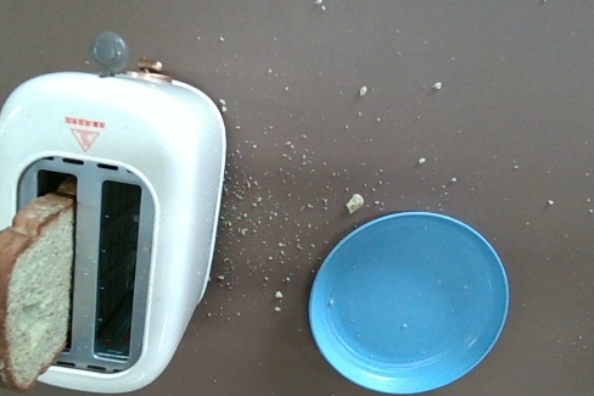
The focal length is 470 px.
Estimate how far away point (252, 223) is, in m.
0.467
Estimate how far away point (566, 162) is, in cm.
44.7
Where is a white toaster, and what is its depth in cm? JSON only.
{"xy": [183, 185], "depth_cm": 29.9}
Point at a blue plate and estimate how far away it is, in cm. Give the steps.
Pixel: (408, 302)
Opposite edges: (309, 303), (509, 303)
Size in the image = 509 - 309 = 200 px
Physical size ≈ 19.7 cm
Depth = focal length · physical size / size in the image = 470 · 19.7 / 200 = 46.3 cm
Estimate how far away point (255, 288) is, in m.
0.487
